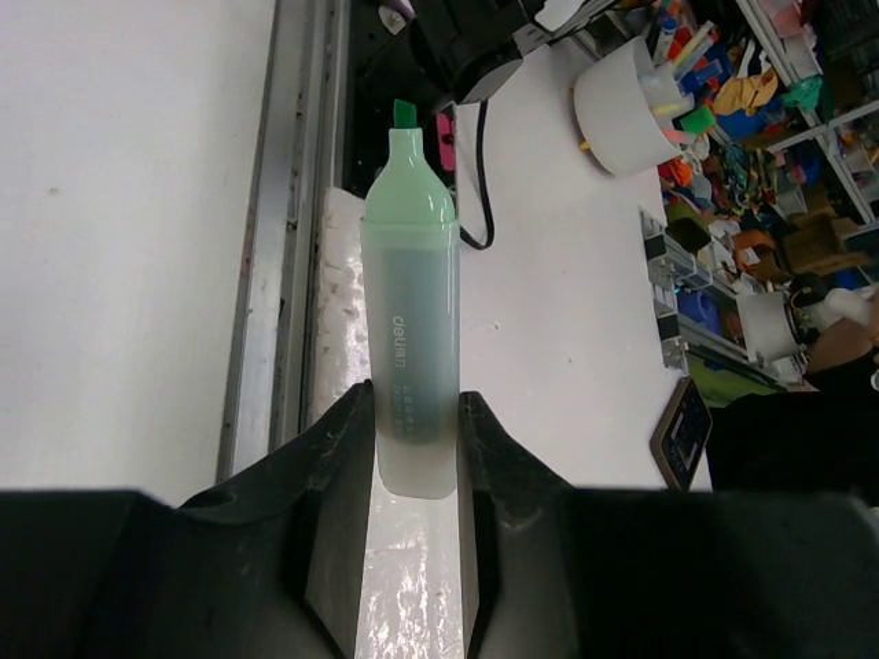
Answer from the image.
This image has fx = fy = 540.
How wide is the green marker near (409, 229), so I know how far to open the claw in centimeters? Use a full sentence.
=> From the image, the width of the green marker near (409, 229) is estimated at 2.2 cm.
I'd like the real length of the green marker near (409, 229), please. Measure in centimeters. Use a full sentence.
=> End to end, the green marker near (409, 229) spans about 10.4 cm.
